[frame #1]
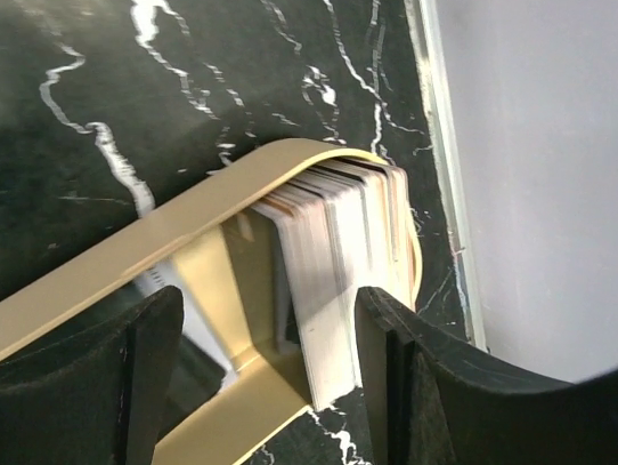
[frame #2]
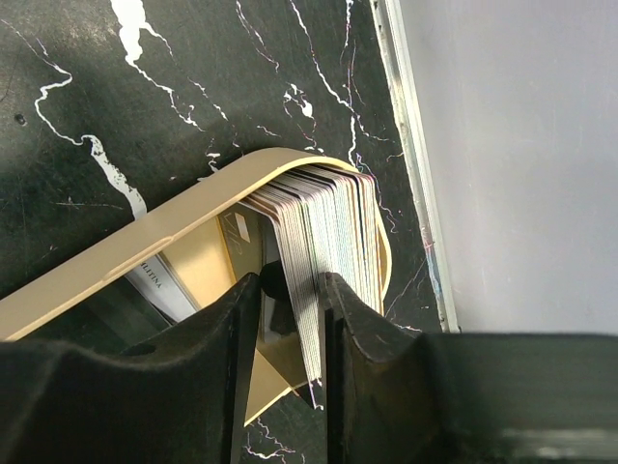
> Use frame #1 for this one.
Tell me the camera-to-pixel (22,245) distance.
It's 153 mm away.
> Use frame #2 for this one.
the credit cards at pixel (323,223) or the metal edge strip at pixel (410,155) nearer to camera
The credit cards, by the look of it.
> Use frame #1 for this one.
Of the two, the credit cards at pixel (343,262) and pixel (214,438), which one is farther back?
Pixel (214,438) is deeper.
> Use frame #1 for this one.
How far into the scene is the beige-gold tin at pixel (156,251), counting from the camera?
Its depth is about 138 mm.
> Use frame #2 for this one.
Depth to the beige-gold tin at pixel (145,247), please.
Somewhere near 130 mm.
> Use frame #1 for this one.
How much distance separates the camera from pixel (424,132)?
Around 238 mm.
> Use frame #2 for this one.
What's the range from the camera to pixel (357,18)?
Around 187 mm.
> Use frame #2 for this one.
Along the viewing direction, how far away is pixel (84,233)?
154 mm or so.
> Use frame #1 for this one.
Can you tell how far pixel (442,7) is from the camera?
The depth is 240 mm.
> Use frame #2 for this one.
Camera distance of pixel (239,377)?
The depth is 101 mm.
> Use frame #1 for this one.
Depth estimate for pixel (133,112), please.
Depth: 160 mm.
